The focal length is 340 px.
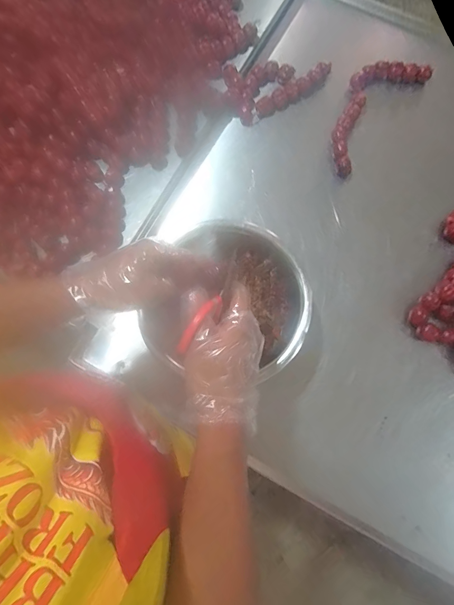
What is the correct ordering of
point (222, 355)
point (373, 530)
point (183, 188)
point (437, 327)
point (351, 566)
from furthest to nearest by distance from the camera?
point (351, 566) → point (183, 188) → point (437, 327) → point (373, 530) → point (222, 355)

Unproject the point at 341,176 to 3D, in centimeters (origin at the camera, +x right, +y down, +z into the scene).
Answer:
(25.2, -27.9, 75.6)

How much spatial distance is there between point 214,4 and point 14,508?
99.8 centimetres

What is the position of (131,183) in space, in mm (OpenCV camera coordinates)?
(-205, -255, 735)

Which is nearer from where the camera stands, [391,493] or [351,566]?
[391,493]

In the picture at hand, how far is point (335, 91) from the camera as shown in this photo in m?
0.791

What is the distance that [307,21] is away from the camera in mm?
827

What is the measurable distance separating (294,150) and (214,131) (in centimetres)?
18.3

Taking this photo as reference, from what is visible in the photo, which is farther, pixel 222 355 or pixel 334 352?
pixel 334 352

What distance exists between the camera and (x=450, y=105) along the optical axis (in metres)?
0.793

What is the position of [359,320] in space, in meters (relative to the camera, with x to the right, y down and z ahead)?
(0.267, 0.036, 0.690)

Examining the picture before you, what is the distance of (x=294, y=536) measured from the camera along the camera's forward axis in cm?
132.5

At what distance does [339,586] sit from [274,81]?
1742 millimetres

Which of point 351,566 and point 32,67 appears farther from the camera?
point 351,566

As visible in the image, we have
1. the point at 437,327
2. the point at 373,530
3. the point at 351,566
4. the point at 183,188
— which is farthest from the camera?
the point at 351,566

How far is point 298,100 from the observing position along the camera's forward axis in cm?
77.6

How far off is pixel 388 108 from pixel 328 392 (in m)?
0.652

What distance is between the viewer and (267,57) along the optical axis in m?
0.794

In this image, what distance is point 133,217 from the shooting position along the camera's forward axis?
2.352ft

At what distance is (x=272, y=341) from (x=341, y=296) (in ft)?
0.627

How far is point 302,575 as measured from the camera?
1334 mm

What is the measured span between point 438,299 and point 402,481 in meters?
0.342

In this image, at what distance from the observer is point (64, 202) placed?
666mm
